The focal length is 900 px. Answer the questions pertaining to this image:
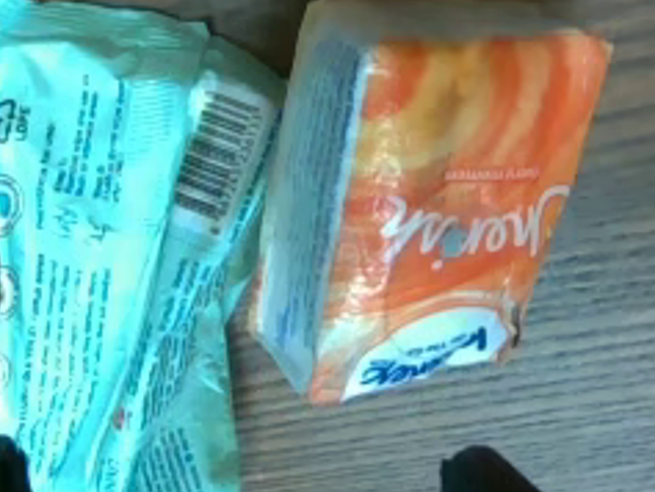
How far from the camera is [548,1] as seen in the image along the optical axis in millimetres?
179

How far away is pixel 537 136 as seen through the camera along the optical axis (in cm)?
16.0

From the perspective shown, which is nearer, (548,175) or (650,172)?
(548,175)

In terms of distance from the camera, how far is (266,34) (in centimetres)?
18.7

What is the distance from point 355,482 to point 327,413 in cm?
2.2

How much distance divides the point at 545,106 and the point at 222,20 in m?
0.070

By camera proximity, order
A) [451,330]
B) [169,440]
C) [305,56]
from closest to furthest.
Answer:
[305,56] → [451,330] → [169,440]

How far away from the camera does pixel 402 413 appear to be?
0.752 ft

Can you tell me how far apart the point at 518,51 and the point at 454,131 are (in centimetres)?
1.8

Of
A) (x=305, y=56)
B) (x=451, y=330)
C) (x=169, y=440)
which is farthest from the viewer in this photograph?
(x=169, y=440)

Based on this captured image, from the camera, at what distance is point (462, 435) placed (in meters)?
0.231

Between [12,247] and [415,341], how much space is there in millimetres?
83

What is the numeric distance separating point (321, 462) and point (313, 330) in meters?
0.081

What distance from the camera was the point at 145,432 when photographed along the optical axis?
0.196 m

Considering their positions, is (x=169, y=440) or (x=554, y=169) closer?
(x=554, y=169)

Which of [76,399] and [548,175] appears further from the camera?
[76,399]

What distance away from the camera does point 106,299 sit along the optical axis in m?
0.185

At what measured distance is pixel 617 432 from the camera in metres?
0.226

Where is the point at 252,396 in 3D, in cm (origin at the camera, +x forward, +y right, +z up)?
(23.2, -1.9, -3.8)

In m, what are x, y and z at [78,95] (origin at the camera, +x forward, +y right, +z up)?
(0.177, -0.050, 0.030)

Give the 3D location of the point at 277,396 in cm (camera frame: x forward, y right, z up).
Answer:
(23.1, -1.3, -3.8)

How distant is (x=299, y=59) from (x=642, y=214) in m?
0.088

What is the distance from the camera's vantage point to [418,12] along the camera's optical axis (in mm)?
153
